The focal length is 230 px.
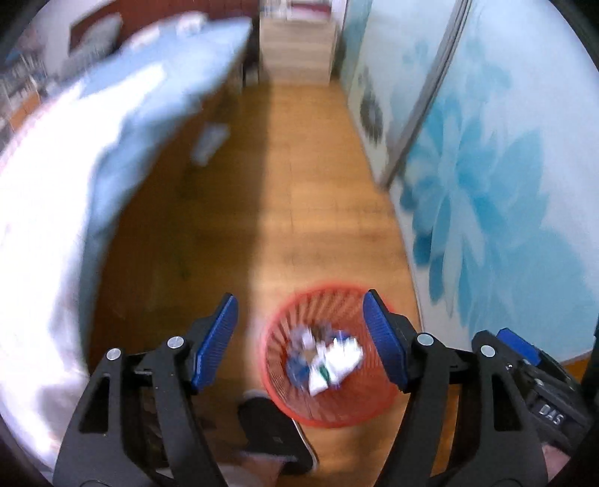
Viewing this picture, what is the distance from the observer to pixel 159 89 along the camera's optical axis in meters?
0.314

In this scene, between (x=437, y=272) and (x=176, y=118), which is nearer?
(x=176, y=118)

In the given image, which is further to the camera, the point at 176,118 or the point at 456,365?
the point at 176,118

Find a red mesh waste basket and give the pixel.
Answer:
(288, 397)

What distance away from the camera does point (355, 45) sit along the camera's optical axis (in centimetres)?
94.8

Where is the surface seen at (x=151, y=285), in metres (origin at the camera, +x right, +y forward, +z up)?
(-0.465, 0.604, -0.143)

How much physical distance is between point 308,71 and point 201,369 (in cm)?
170.5

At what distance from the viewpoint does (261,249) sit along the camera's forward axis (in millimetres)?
704

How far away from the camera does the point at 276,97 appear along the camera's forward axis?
46.95 inches

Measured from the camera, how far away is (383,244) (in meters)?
0.750

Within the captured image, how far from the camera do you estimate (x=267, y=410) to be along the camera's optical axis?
44.7cm

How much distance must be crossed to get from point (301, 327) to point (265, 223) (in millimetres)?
360

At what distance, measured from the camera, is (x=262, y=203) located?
789mm

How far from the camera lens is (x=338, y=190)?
0.851 metres

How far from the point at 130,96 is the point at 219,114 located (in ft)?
2.904

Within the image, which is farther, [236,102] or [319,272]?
[236,102]

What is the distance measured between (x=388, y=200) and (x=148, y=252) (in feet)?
2.677

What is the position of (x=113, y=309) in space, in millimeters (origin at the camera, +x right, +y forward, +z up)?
(-239, 213, -89)
